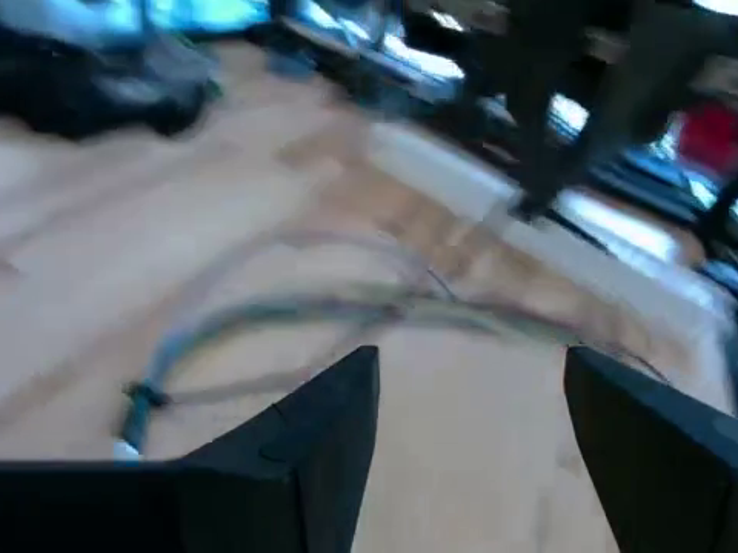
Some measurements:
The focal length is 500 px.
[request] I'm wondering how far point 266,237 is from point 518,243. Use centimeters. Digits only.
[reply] 24.6
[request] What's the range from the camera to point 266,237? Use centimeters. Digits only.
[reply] 44.1
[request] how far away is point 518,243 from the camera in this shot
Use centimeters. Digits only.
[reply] 49.4
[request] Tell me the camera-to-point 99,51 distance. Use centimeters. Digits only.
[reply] 57.9
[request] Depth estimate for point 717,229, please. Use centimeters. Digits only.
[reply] 60.6
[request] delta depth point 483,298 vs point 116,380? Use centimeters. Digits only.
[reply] 13.8
